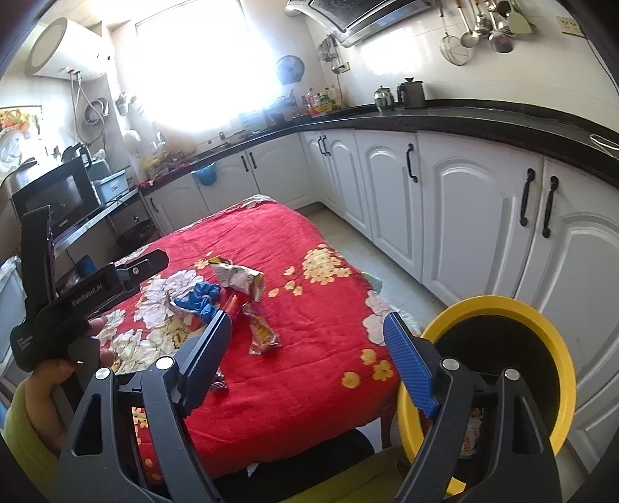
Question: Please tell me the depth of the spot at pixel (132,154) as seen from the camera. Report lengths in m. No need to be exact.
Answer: 1.53 m.

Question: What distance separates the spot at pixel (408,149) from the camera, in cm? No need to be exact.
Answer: 63 cm.

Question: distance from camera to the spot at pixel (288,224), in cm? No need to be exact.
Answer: 51 cm.

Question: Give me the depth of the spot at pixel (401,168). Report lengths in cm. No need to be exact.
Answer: 73 cm.

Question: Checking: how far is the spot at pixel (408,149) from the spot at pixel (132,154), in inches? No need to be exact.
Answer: 84 in.

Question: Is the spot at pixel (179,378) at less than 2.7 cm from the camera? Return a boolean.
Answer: False

